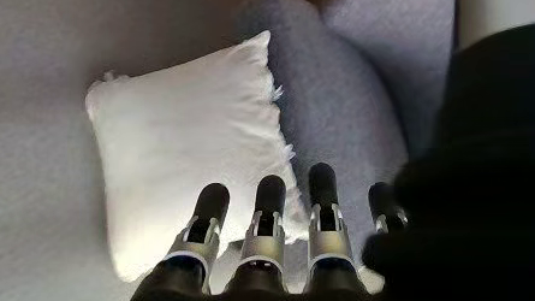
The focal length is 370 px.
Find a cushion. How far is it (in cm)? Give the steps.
Position in the image: (192, 125)
Edge pixels: (103, 175), (282, 139)
Size in the image = √((282 - 103)² + (175 - 139)²) = 183 px
Real size ≈ 33.6 cm
Depth = focal length × real size / size in the image = 370 × 33.6 / 183 = 67.9 cm
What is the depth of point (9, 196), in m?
0.608
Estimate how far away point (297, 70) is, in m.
0.758
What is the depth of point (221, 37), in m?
1.230
